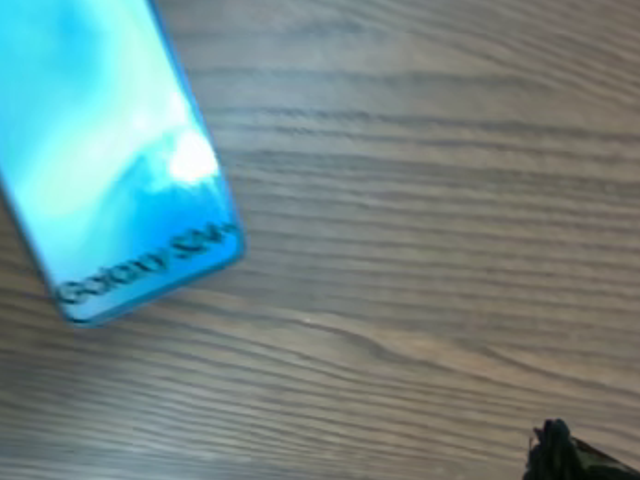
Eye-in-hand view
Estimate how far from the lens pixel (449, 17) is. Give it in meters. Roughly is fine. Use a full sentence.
The camera is separated from pixel (449, 17) by 0.25 meters.
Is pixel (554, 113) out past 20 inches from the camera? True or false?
False.
